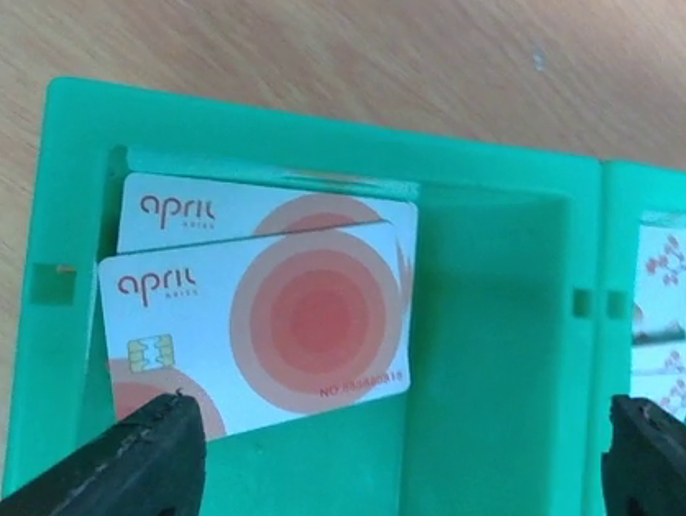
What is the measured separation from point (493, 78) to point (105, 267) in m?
0.15

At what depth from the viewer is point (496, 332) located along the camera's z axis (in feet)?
0.57

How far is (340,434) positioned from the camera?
0.702 feet

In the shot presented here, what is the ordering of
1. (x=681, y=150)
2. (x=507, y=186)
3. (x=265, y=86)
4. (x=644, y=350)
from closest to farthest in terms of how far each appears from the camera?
(x=507, y=186) < (x=265, y=86) < (x=644, y=350) < (x=681, y=150)

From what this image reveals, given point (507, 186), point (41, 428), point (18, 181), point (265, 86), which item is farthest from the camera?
point (265, 86)

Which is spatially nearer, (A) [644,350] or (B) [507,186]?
(B) [507,186]

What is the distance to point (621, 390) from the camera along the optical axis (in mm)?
153

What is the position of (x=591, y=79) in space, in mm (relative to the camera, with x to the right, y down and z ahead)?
(100, -71, 245)

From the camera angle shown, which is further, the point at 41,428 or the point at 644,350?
the point at 644,350

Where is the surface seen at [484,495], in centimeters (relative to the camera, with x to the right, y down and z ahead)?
(3.8, 6.3, 17.5)

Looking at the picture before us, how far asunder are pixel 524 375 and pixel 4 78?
6.26 inches

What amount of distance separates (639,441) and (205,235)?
12.9 centimetres

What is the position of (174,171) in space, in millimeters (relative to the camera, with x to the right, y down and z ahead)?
(-42, -22, 165)

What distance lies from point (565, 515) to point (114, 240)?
131 mm

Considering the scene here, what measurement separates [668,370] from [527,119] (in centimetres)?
10.9

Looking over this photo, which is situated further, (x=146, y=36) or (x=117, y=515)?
(x=146, y=36)

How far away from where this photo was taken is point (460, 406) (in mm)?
189

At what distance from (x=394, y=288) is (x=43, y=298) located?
0.11 metres

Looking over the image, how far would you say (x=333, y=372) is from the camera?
7.80 inches

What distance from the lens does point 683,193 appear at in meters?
0.16

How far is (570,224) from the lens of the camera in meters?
0.15

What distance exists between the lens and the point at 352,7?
0.688 ft

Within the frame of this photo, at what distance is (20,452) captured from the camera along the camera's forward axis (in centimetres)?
11.5
